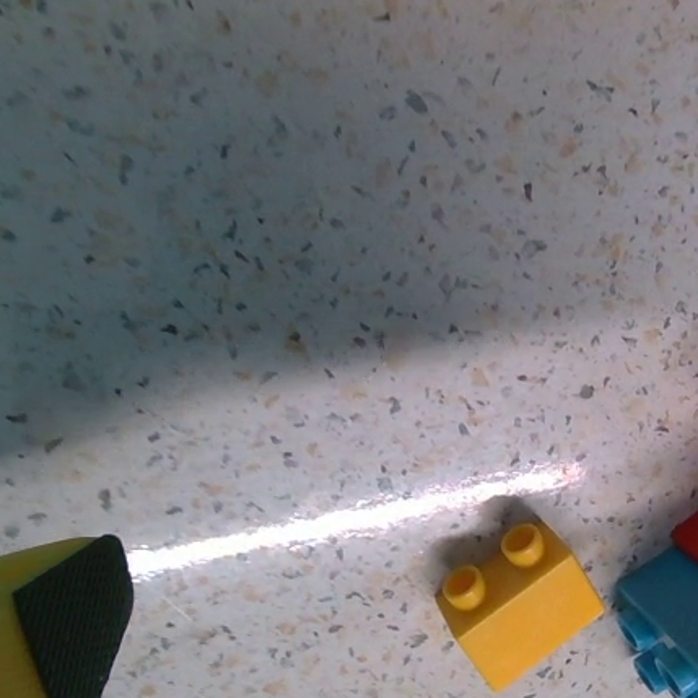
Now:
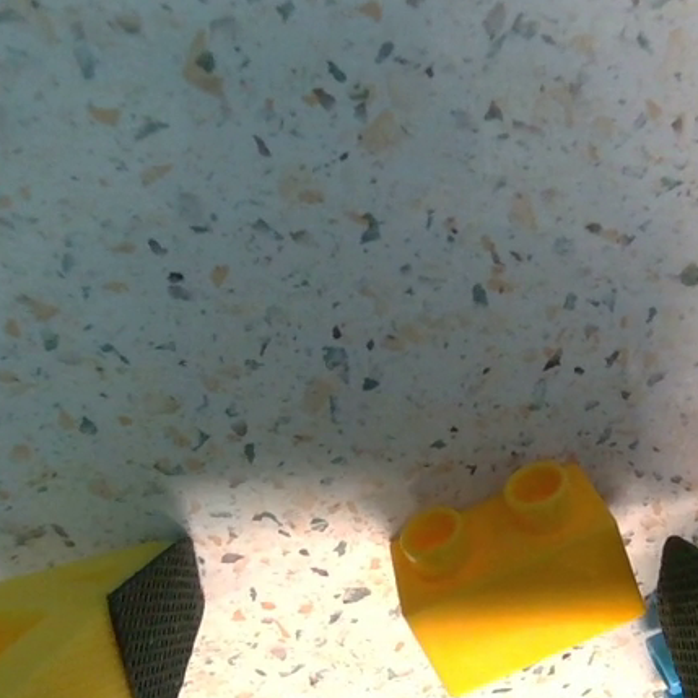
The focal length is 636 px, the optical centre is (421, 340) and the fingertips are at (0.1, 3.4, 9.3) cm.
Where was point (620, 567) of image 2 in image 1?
[582, 582]
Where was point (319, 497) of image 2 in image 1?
[386, 575]
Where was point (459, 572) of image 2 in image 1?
[484, 605]
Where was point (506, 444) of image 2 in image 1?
[497, 517]
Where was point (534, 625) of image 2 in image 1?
[537, 634]
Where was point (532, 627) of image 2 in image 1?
[536, 635]
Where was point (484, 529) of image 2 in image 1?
[494, 575]
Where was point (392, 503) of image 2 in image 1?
[432, 570]
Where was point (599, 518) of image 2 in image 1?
[564, 557]
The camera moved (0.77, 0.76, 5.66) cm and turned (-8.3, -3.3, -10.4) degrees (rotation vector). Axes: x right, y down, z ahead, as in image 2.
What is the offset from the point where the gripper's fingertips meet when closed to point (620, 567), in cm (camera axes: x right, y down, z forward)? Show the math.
In image 1: (582, 582)
Lens distortion: small
Without the rotation = (582, 582) rotated by (8.3, 3.3, 10.4) degrees = (576, 511)
Shift in y = 511 − 567 = -56 px
Pixels from centre = 511 − 340 = 171 px
Depth = (focal length × move down − pixels from centre × move ahead) / shift = (636 × 0.76 − 171 × 5.66) / (-56) = (483.36 − 967.86) / (-56) = -484.5 / (-56) = 8.7 cm
Right of the camera = (x − centre x) × depth / focal length = (620 − 421) × 8.7 / 636 = 2.7 cm
Down from the camera = (y − centre y) × depth / focal length = (567 − 340) × 8.7 / 636 = 3.1 cm
From the fingertips = (right, down, depth) − fingertips = (2.7, 3.1, 8.7) − (0.1, 3.4, 9.3) = (2.6, -0.3, -0.6) cm
Between the fingers? maybe
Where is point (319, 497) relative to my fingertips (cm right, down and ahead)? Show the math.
In image 1: (386, 575)
Lens distortion: small
Without the rotation = (386, 575) rotated by (8.3, 3.3, 10.4) degrees = (391, 468)
Shift in x = 391 − 319 = 72 px
Pixels from centre = 391 − 421 = -30 px
Depth = (focal length × move right − pixels from centre × move ahead) / shift = (636 × 0.77 − (-30) × 5.66) / 72 = (489.72 − (-169.8)) / 72 = 659.52 / 72 = 9.2 cm
Right of the camera = (x − centre x) × depth / focal length = (319 − 421) × 9.2 / 636 = -1.5 cm
Down from the camera = (y − centre y) × depth / focal length = (497 − 340) × 9.2 / 636 = 2.3 cm
From the fingertips = (right, down, depth) − fingertips = (-1.5, 2.3, 9.2) − (0.1, 3.4, 9.3) = (-1.6, -1.1, -0.1) cm
Between the fingers? maybe
